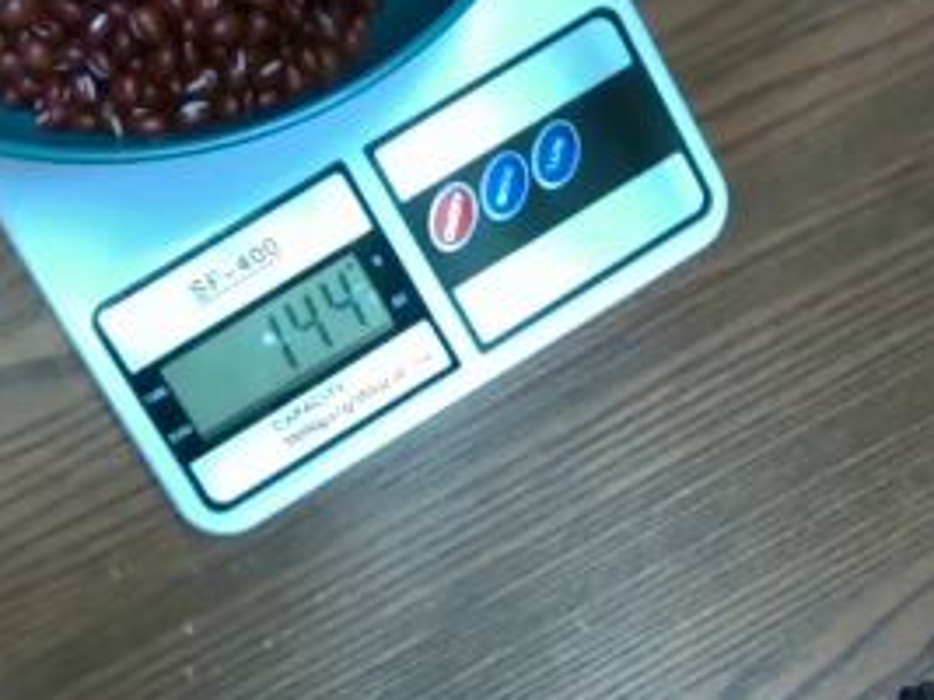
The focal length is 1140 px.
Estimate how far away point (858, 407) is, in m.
0.29
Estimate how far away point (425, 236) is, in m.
0.27
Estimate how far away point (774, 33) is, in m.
0.29
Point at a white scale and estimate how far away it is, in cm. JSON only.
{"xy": [313, 278], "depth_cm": 26.4}
